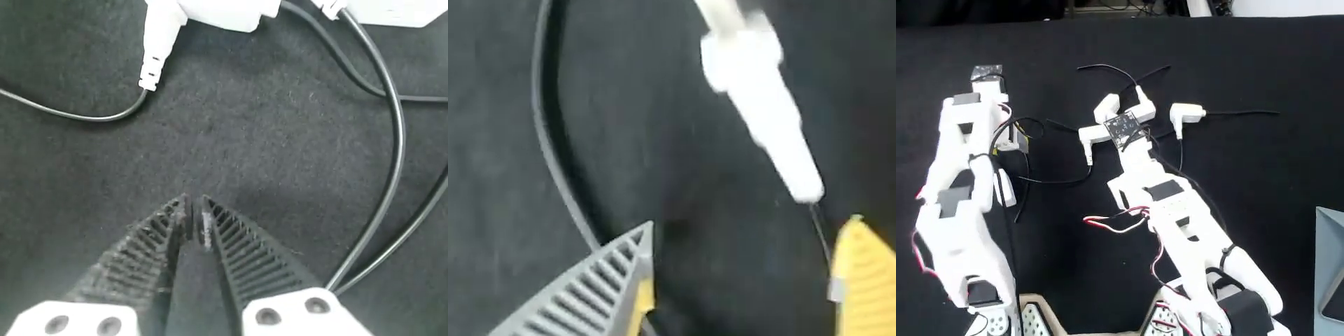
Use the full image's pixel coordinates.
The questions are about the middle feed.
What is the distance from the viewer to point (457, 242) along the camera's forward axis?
12.5cm

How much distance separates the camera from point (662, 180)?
11.8 cm

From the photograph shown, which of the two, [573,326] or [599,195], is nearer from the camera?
[573,326]

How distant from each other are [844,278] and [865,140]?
1.18 inches

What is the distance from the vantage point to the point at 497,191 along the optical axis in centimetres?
12.0

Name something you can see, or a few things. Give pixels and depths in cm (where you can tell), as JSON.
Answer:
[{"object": "cable", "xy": [539, 93]}, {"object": "plug", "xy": [753, 74], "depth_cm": 10.7}]

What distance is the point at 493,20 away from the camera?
0.353 feet

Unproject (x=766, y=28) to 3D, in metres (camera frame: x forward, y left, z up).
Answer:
(0.106, -0.019, 0.028)

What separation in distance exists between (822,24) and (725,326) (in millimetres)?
74

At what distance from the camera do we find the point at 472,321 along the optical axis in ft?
0.434

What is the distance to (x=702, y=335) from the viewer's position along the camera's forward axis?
13.3 cm

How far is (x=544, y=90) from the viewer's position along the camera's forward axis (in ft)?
0.366

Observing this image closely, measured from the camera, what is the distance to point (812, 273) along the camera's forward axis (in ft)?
0.412

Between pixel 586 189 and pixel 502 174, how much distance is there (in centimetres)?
1.8

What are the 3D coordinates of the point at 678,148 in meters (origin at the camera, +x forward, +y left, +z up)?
(0.115, -0.001, 0.004)
